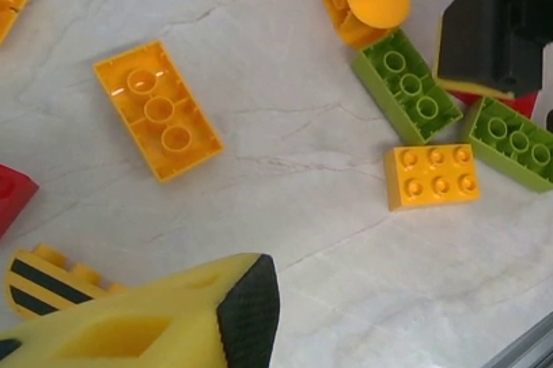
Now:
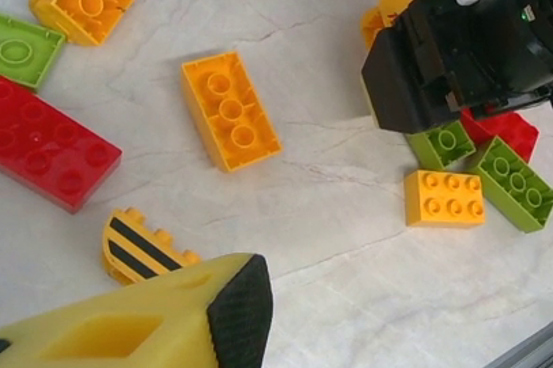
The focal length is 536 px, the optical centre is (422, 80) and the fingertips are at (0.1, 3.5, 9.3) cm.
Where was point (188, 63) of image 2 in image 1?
[100, 62]
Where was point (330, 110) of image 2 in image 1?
[288, 90]
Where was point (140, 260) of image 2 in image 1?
[49, 303]
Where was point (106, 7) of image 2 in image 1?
[0, 8]
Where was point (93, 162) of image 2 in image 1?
out of view
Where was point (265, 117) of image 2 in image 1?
[200, 112]
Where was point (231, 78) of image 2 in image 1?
[156, 72]
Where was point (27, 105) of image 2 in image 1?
out of view
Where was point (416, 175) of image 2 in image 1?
[393, 154]
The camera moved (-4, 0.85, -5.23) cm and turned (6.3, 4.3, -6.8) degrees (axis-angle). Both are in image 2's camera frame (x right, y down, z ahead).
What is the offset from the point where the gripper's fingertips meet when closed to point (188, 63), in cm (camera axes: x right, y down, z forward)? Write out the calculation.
Same point in image 1: (100, 62)
Lens distortion: small
Without the rotation = (100, 62) rotated by (-6.3, -4.3, 6.8) degrees = (44, 79)
Shift in x = 44 - 188 = -144 px
Pixels from centre = 44 - 422 = -378 px
Depth = (focal length · move right - pixels from centre · move ahead) / shift = (536 · (-4) - (-378) · (-5.23)) / (-144) = (-2144 - 1976.94) / (-144) = -4120.94 / (-144) = 28.6 cm
Right of the camera = (x - centre x) · depth / focal length = (188 - 422) · 28.6 / 536 = -12.5 cm
Down from the camera = (y - centre y) · depth / focal length = (63 - 80) · 28.6 / 536 = -0.9 cm
Offset = (right, down, depth) - fingertips = (-12.5, -0.9, 28.6) - (0.1, 3.5, 9.3) = (-12.6, -4.4, 19.3) cm
Between the fingers? no
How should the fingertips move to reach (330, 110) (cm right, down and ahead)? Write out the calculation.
Same point in image 1: (288, 90)
Lens distortion: small
Without the rotation = (288, 90) rotated by (-6.3, -4.3, 6.8) degrees = (240, 131)
Shift in x = 240 - 330 = -90 px
Pixels from centre = 240 - 422 = -182 px
Depth = (focal length · move right - pixels from centre · move ahead) / shift = (536 · (-4) - (-182) · (-5.23)) / (-90) = (-2144 - 951.86) / (-90) = -3095.86 / (-90) = 34.4 cm
Right of the camera = (x - centre x) · depth / focal length = (330 - 422) · 34.4 / 536 = -5.9 cm
Down from the camera = (y - centre y) · depth / focal length = (110 - 80) · 34.4 / 536 = 1.9 cm
Offset = (right, down, depth) - fingertips = (-5.9, 1.9, 34.4) - (0.1, 3.5, 9.3) = (-6.0, -1.6, 25.1) cm
Between the fingers? no
